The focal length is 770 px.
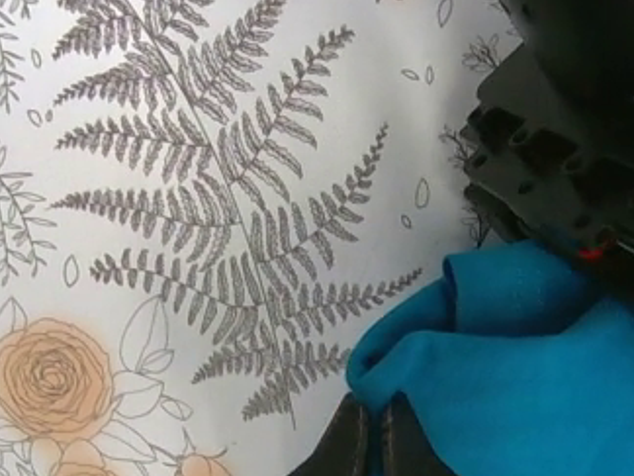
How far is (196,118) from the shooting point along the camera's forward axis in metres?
0.232

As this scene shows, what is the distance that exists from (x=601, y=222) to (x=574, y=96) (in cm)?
3.0

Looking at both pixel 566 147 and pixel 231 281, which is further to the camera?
pixel 231 281

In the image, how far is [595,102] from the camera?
5.85 inches

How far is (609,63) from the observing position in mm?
137

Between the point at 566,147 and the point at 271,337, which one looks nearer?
the point at 566,147

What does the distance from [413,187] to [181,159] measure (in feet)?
0.226

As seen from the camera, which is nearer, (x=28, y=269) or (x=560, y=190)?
(x=560, y=190)

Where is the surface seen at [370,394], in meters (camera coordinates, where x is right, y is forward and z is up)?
(0.010, 0.137, -0.028)

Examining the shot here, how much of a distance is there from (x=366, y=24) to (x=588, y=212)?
4.23 inches

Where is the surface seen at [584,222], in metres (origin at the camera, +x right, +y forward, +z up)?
(0.050, 0.140, 0.003)

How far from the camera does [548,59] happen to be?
15.0cm

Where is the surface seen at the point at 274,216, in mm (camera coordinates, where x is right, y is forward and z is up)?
(-12, 232, 6)

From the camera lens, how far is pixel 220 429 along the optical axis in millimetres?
240

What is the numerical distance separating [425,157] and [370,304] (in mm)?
46

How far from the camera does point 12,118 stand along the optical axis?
238mm

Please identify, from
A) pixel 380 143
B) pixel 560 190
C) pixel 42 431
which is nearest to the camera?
pixel 560 190

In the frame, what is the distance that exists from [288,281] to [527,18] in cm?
11.5

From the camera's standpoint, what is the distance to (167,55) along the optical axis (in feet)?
0.759

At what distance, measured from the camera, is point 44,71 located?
9.29 inches

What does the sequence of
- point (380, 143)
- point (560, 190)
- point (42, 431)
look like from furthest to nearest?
point (42, 431) > point (380, 143) > point (560, 190)

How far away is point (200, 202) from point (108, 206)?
0.092 feet

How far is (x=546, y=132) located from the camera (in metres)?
0.157
